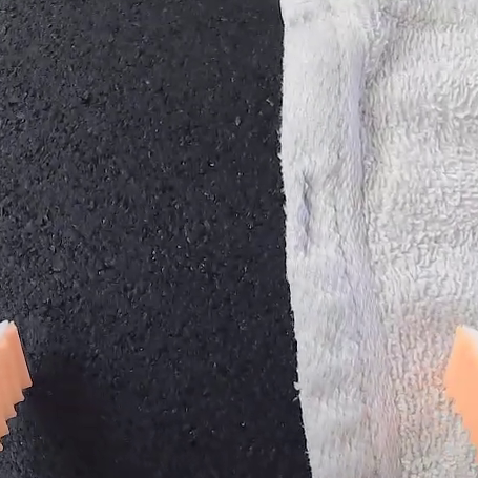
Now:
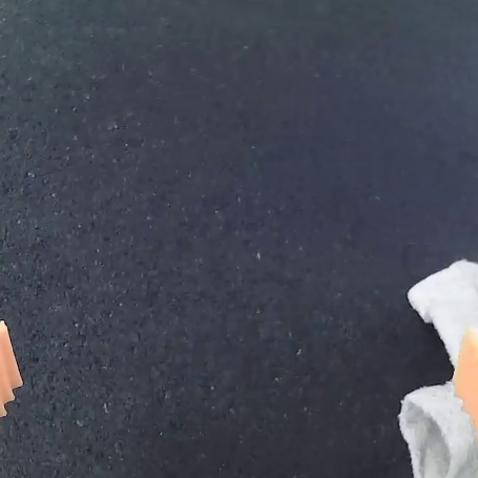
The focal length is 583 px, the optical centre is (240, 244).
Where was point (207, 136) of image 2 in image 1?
[148, 361]
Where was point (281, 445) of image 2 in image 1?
out of view
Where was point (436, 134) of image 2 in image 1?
out of view
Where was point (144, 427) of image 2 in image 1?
out of view
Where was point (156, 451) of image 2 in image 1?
out of view
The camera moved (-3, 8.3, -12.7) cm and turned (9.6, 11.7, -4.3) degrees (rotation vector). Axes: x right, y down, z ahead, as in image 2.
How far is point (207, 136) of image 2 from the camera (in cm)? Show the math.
Same point in image 1: (148, 361)
Lens distortion: small
With the camera's turn undone = (148, 361) rotated by (-9.6, -11.7, 4.3) degrees = (-2, 465)
Shift in y = 465 - 136 = 329 px
Pixels from centre = 465 - 244 = 221 px
Depth = (focal length × move down - pixels from centre × move ahead) / shift = (583 × 8.3 - 221 × (-12.7)) / 329 = (4838.9 - (-2806.7)) / 329 = 7645.6 / 329 = 23.2 cm
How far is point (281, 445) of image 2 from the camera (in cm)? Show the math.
Same point in image 1: out of view, so can't triangulate
Depth by eye ≈ 18.2 cm
